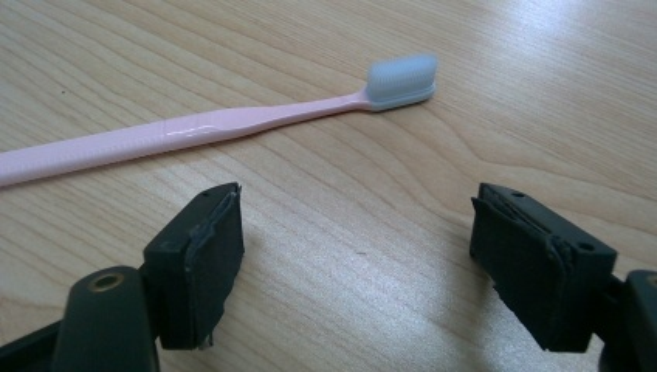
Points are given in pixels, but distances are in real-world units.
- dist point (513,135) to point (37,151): 17.6 centimeters.
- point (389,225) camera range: 11.0 centimeters.
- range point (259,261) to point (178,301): 4.3 centimeters.
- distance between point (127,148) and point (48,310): 5.6 centimeters.
